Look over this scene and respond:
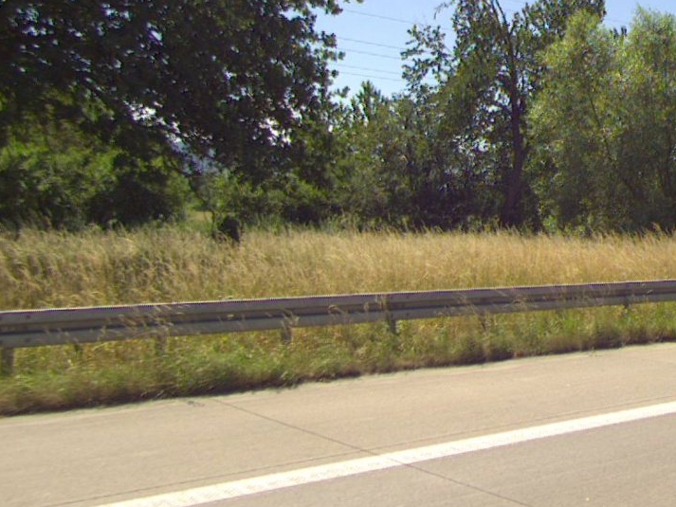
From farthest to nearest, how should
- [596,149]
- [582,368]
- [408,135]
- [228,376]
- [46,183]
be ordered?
[408,135] > [46,183] > [596,149] > [582,368] > [228,376]

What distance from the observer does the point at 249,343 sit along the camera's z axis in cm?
959

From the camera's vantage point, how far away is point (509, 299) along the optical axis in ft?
37.2

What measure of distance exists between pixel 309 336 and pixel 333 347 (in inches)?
12.7

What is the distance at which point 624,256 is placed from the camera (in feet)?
48.8

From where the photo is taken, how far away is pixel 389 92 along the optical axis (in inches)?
2063

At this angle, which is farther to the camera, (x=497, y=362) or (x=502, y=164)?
(x=502, y=164)

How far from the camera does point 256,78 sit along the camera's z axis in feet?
57.2

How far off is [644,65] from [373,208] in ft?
59.1

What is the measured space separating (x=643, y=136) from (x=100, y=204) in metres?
24.9

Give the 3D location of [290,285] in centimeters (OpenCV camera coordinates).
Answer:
(-51, 35, 1103)

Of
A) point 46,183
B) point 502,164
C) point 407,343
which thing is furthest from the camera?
point 502,164

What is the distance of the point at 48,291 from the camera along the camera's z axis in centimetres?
998

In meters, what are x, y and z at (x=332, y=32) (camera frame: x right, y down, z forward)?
(-0.08, -4.14, 18.48)

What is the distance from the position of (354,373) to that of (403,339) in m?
1.24

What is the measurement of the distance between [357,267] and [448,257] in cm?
135

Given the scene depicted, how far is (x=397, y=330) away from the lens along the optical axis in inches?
437

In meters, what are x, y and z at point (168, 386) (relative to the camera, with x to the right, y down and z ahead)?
(-1.46, 1.12, 8.66)

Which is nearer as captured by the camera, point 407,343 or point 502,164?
point 407,343

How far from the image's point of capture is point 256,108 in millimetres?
18567

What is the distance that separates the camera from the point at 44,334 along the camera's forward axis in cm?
861

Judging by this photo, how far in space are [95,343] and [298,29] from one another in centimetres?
932

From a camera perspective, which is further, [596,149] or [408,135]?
[408,135]
